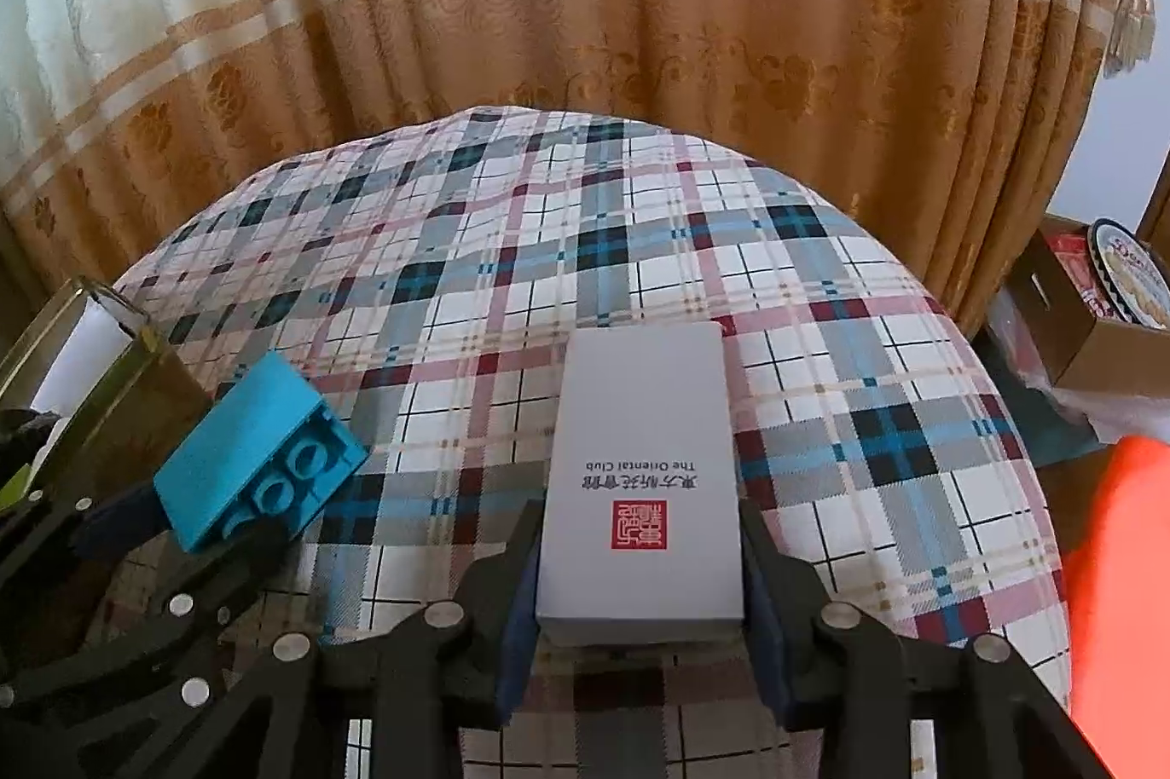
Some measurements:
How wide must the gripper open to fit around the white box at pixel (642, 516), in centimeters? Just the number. 3.9
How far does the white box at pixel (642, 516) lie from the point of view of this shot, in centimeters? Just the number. 10.2
